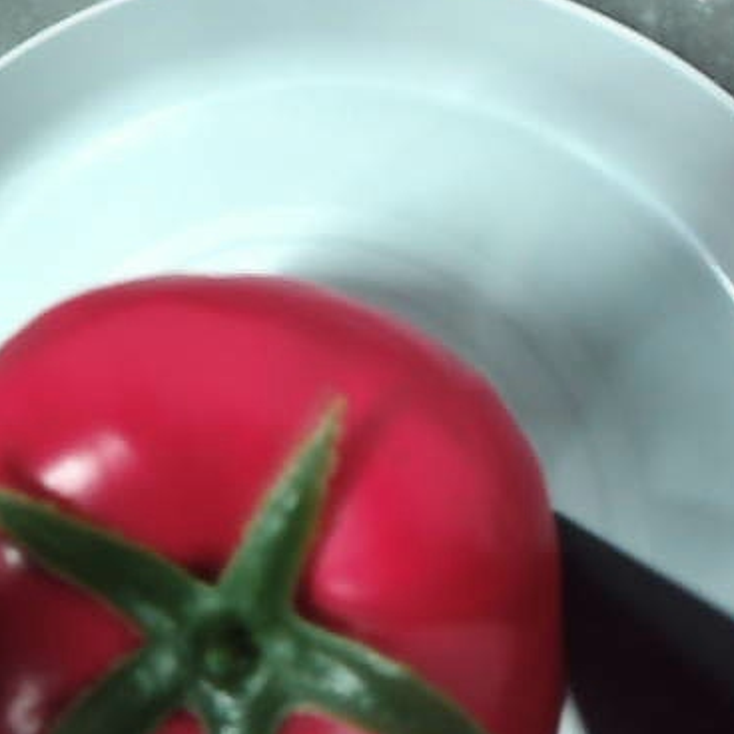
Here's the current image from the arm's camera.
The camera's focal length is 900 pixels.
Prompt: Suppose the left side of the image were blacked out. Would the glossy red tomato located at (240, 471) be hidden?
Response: yes

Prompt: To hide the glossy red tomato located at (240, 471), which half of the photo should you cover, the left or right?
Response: left

